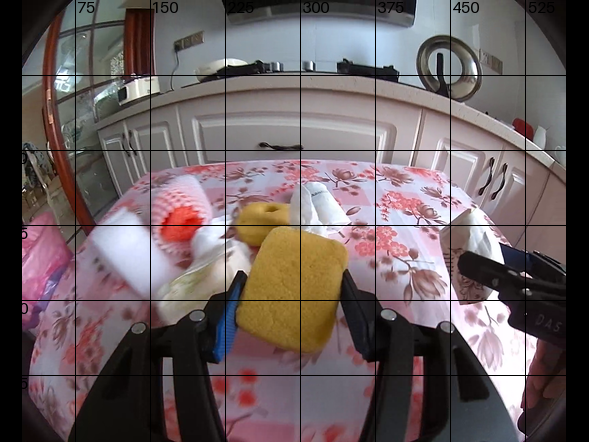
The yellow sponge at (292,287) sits 10 cm from the camera.
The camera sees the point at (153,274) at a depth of 17 cm.
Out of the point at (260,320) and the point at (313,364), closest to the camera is the point at (260,320).
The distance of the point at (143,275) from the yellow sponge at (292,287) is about 16 cm.
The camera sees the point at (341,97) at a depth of 44 cm.
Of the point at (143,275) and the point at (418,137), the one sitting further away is the point at (418,137).
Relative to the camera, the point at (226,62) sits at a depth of 67 cm.
